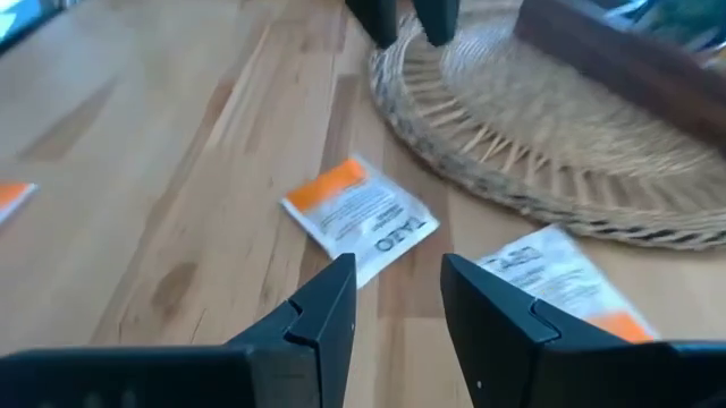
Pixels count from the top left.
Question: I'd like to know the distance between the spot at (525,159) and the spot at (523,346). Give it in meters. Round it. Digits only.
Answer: 0.23

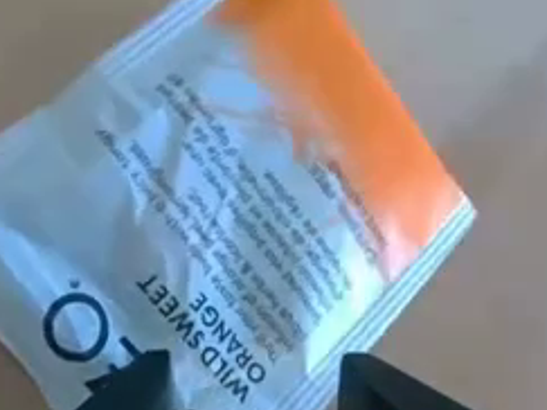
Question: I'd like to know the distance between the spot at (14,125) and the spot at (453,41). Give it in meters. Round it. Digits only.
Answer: 0.08

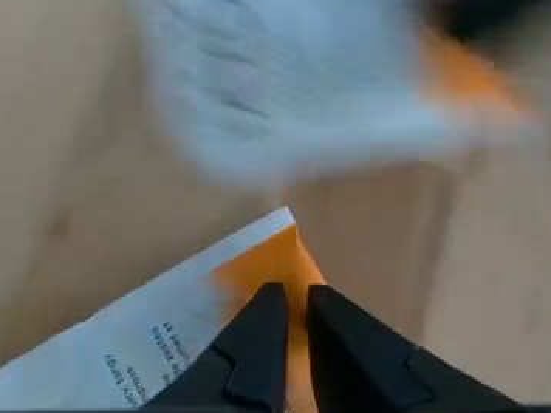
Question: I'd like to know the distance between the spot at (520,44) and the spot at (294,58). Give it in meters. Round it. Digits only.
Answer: 0.06

